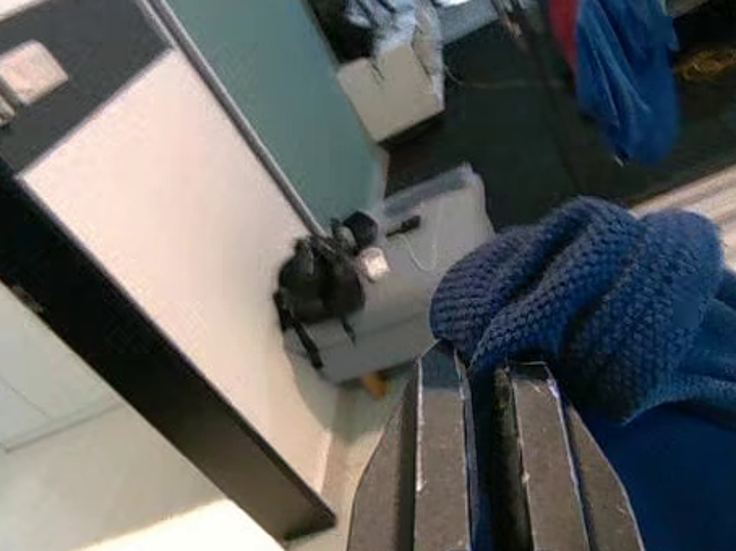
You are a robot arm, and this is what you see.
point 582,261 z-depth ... 9.1 centimetres
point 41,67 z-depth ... 115.8 centimetres
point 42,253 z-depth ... 107.5 centimetres
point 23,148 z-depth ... 106.6 centimetres
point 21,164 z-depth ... 105.3 centimetres
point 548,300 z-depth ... 9.1 centimetres
